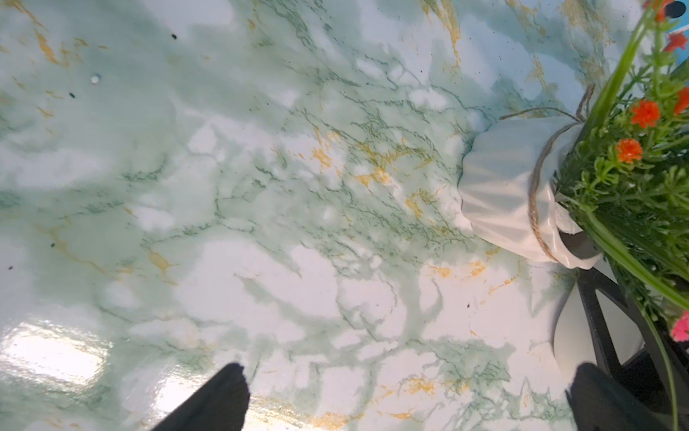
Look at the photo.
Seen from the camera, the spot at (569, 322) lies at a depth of 28.3 cm.
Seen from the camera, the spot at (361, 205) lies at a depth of 21.9 cm.
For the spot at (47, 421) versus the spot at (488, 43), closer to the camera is the spot at (47, 421).
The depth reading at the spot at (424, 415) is 26.3 cm.
